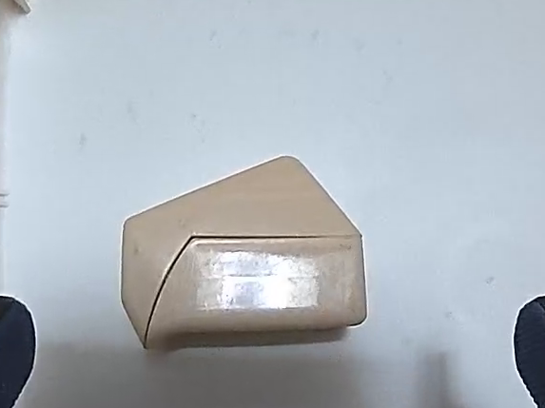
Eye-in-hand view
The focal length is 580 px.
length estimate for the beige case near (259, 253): 5.8 cm
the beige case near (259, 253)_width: 4.0 cm
